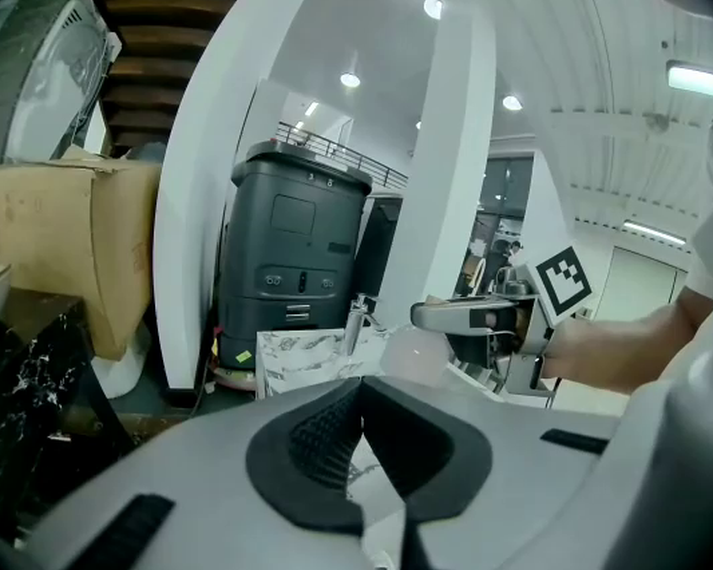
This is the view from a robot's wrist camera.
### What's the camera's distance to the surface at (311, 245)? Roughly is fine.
Roughly 31 inches.

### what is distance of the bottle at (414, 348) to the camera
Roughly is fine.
Roughly 9 inches.

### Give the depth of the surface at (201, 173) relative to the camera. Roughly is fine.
Roughly 20 inches.

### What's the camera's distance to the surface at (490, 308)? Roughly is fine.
Roughly 7 inches.

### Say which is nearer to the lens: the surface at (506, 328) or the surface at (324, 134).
The surface at (506, 328).

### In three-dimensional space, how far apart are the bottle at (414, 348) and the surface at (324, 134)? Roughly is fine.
Roughly 255 inches.

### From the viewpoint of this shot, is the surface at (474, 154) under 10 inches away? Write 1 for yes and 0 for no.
0

